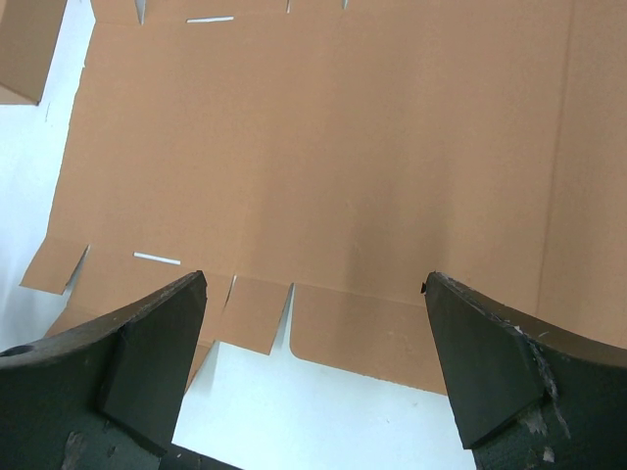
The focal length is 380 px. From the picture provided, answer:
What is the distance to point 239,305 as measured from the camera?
0.336m

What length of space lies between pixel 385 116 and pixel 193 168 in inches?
7.53

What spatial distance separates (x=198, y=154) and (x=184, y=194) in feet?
0.138

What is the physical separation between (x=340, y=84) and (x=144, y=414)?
1.012 ft

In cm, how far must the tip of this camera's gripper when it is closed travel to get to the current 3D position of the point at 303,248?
17.8

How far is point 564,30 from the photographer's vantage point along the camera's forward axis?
28.5 centimetres

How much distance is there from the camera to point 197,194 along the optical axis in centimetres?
37.1

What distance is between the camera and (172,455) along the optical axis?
0.343 metres

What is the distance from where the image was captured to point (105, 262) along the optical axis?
0.396 metres

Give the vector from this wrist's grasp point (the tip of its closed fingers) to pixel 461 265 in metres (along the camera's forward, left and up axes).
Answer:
(0.135, -0.108, -0.004)

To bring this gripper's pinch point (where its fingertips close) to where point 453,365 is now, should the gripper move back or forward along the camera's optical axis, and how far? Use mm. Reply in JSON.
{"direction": "back", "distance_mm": 29}

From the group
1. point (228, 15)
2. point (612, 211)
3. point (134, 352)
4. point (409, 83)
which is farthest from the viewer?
point (228, 15)

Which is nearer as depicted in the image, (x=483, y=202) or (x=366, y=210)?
(x=483, y=202)

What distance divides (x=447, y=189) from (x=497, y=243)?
0.055 m

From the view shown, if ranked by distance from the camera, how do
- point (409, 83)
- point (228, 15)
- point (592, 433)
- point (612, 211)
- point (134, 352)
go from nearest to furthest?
point (592, 433)
point (134, 352)
point (612, 211)
point (409, 83)
point (228, 15)

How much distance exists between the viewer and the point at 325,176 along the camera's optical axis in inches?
13.00

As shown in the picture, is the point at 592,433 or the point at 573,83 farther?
the point at 573,83

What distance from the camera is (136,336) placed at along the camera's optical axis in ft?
0.306

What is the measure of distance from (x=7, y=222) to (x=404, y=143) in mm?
472

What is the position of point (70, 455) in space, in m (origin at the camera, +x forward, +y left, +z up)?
(0.072, 0.047, -0.042)

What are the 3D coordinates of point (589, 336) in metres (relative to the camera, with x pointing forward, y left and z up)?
(0.252, -0.180, -0.066)

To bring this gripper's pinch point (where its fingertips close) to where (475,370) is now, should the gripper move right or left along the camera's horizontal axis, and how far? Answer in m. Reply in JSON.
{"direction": "right", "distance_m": 0.044}

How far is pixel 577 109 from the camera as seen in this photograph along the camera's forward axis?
0.274 m

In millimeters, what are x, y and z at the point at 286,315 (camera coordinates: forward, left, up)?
(326, 27, -66)

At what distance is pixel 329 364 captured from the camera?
0.995 feet

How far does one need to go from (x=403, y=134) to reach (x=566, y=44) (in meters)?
0.134
